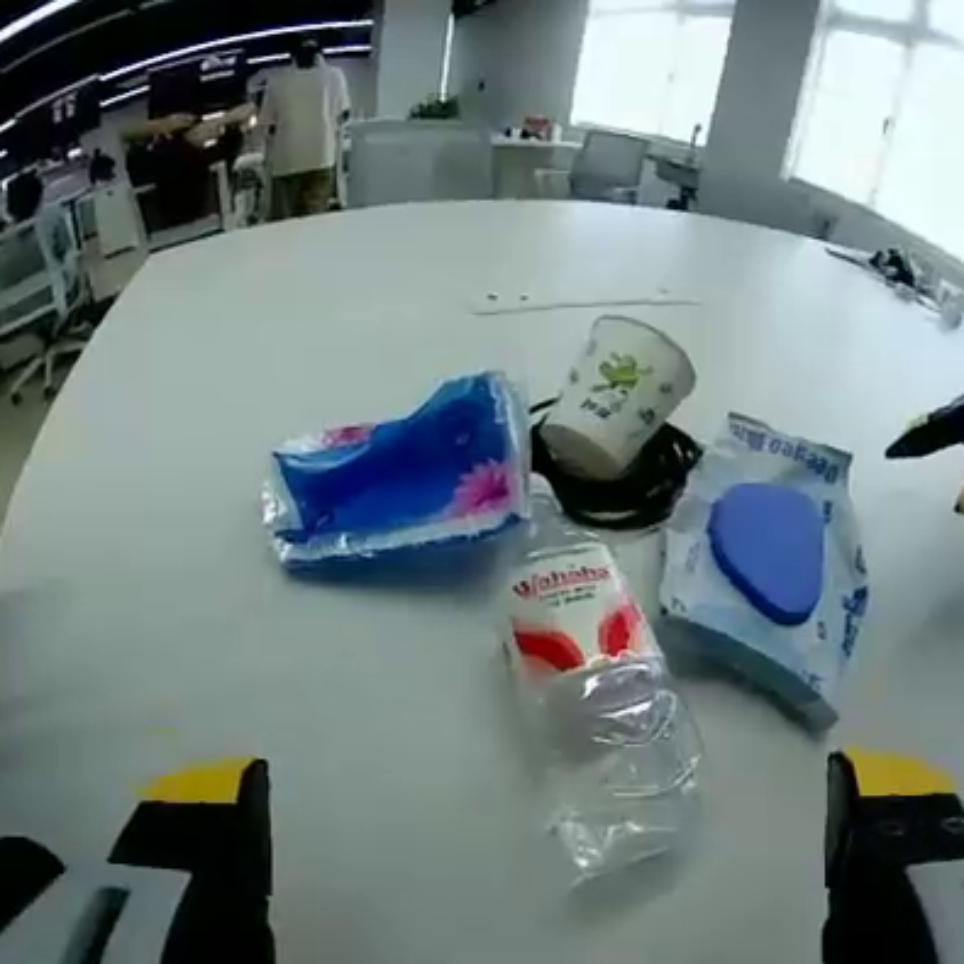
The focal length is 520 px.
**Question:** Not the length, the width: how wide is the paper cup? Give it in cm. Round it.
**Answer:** 6 centimetres.

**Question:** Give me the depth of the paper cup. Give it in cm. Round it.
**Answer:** 27 centimetres.

